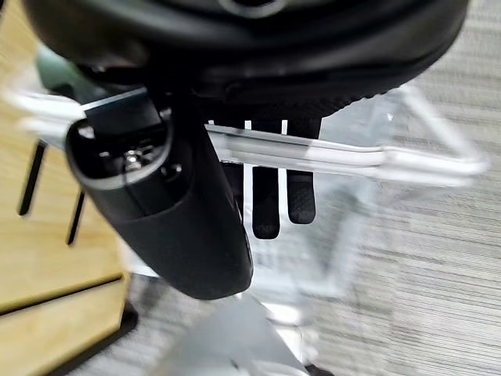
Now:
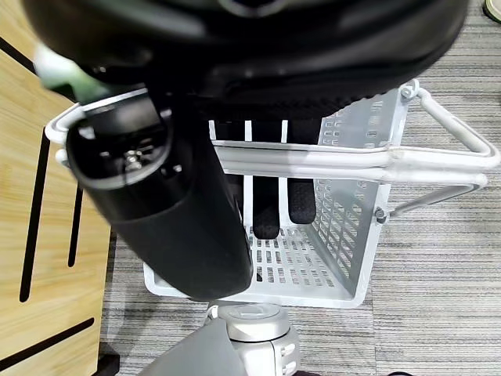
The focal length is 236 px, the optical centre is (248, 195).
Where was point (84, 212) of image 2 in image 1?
hidden
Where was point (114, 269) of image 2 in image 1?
hidden
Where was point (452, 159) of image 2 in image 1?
moved
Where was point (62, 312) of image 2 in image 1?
[97, 263]
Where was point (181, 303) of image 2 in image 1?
hidden
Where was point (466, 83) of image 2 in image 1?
out of view
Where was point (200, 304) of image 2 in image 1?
hidden
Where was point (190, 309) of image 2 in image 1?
hidden
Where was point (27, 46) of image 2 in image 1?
out of view
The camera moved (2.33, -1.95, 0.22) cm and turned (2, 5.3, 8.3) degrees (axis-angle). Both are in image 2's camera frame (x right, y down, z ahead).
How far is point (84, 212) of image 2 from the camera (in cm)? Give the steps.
In image 1: hidden, so can't triangulate
Depth by eye ≈ 48.3 cm
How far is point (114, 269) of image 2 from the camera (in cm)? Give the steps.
In image 1: hidden, so can't triangulate
Depth by eye ≈ 66.6 cm
